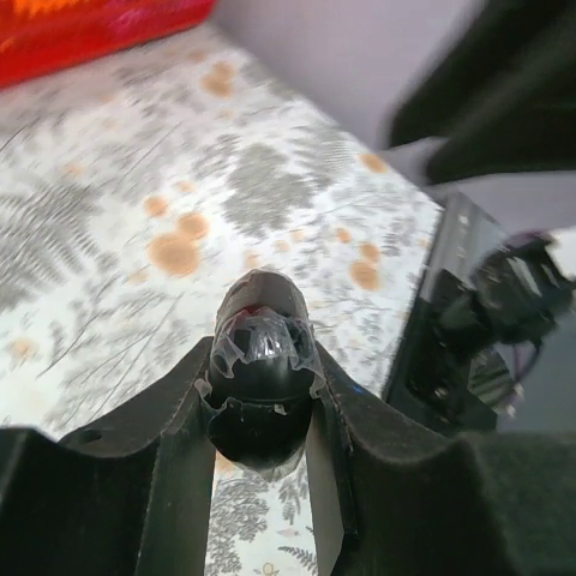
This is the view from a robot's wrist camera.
gripper opening for the glossy black pebble-shaped charging case near (265,313): 26 millimeters
the glossy black pebble-shaped charging case near (265,313) distance from viewpoint: 115 millimeters
